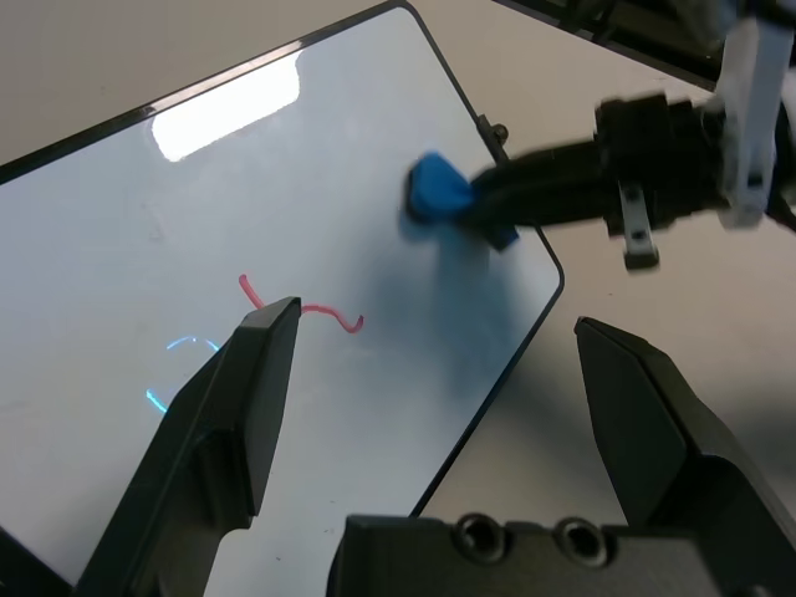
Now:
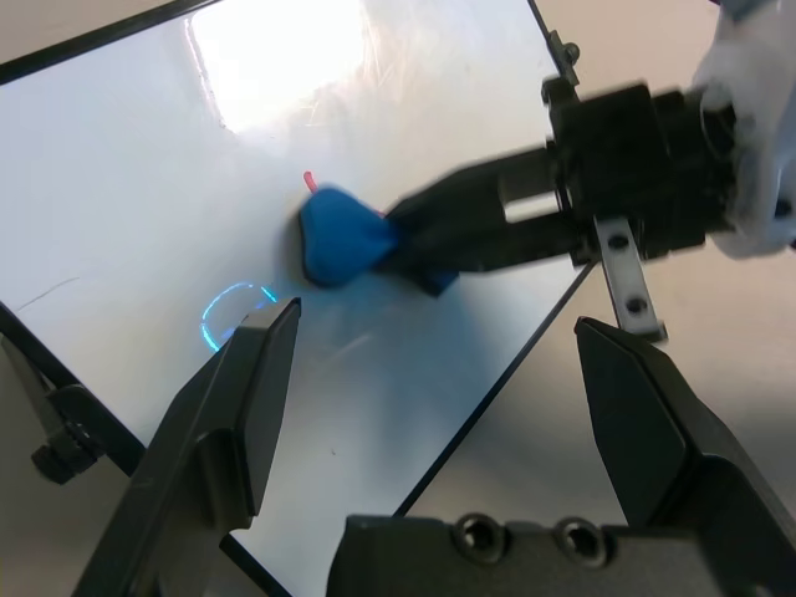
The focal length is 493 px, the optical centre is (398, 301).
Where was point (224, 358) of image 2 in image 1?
on the gripper
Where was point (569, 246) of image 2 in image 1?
moved
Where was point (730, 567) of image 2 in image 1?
on the gripper
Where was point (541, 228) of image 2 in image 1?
moved
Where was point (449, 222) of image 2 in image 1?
moved
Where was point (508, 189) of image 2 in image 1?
moved
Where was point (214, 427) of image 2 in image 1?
on the gripper
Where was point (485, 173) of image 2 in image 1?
moved
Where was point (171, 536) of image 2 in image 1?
on the gripper
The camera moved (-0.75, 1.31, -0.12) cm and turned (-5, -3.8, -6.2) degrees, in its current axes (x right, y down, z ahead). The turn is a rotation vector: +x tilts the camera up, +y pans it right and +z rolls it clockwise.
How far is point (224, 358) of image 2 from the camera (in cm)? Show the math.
Same point in image 1: it moves with the camera, so can't triangulate
Depth ≈ 9.2 cm
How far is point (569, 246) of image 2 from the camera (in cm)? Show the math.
Same point in image 1: it moved, so can't triangulate
Depth ≈ 18.3 cm
